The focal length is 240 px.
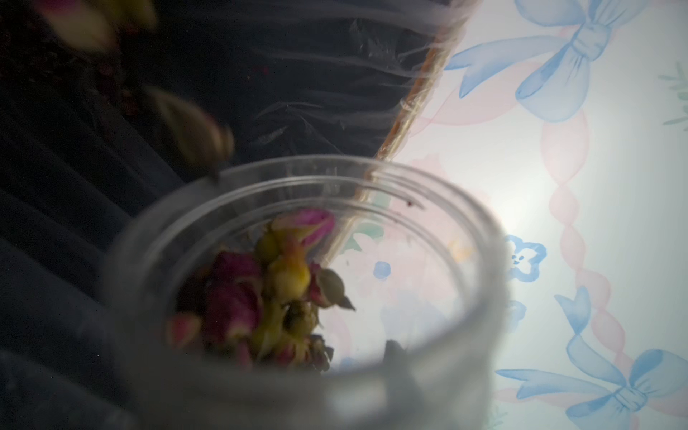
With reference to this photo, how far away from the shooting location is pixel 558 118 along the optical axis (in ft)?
0.847

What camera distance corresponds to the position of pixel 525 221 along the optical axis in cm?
28.9

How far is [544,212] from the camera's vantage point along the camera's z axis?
0.922ft

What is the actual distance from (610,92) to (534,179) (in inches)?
3.74

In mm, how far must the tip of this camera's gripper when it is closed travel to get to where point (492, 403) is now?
407

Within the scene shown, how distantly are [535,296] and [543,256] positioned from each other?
5.1 cm

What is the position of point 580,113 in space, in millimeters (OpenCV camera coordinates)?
(263, -100, 252)

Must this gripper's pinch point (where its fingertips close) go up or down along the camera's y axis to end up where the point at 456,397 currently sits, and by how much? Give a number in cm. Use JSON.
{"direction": "down", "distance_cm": 1.8}

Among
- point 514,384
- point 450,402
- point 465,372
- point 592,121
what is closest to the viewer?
point 450,402

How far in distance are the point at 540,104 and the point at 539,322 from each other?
24.8 cm

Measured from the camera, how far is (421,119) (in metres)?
0.297

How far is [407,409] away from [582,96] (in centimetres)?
34.4

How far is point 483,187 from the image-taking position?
0.963 ft

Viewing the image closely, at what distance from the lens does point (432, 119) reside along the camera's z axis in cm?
29.3

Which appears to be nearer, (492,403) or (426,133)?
(426,133)

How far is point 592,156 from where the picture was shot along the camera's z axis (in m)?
0.257

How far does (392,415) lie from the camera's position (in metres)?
0.068

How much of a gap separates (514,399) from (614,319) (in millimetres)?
158

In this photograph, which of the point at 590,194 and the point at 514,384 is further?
the point at 514,384

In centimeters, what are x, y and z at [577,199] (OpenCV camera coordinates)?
(27.8, -1.7, 26.9)

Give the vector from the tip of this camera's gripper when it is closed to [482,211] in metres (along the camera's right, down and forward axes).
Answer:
(0.179, -0.055, 0.186)

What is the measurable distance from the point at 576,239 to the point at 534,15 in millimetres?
230

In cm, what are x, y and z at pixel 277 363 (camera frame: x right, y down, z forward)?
(-2.6, 7.1, 12.3)

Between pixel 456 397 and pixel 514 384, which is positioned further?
pixel 514 384

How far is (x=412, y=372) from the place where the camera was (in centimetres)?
8.0

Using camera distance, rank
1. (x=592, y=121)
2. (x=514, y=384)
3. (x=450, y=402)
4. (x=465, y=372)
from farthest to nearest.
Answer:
(x=514, y=384) → (x=592, y=121) → (x=465, y=372) → (x=450, y=402)
